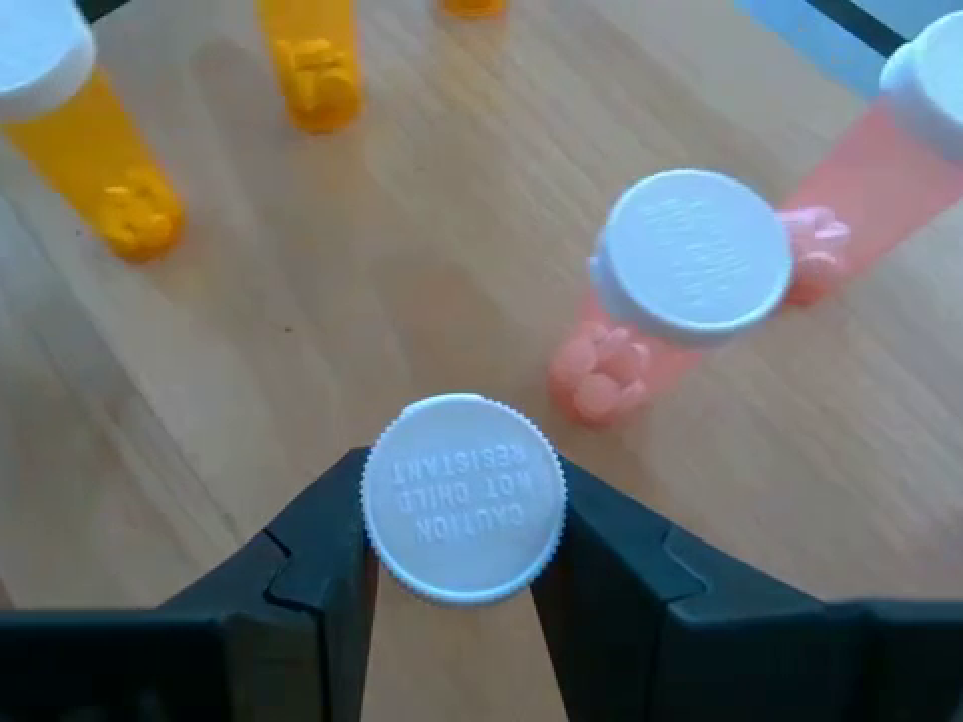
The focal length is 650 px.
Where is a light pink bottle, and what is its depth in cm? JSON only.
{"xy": [464, 498], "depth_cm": 8.1}
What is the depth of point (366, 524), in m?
0.08
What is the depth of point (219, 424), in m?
0.15
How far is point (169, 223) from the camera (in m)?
0.16
